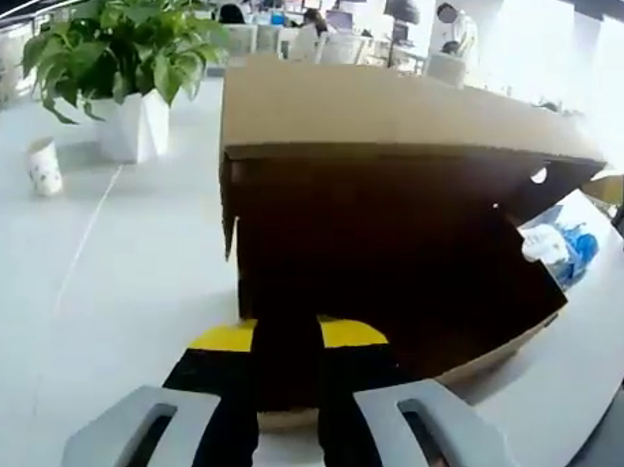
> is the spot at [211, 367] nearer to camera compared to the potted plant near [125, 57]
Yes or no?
yes
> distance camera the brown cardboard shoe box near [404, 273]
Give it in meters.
0.31m
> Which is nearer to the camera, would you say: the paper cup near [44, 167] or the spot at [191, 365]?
the spot at [191, 365]
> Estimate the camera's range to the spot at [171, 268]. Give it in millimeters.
287mm
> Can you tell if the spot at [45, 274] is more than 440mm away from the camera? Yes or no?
no
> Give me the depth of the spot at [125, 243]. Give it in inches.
12in
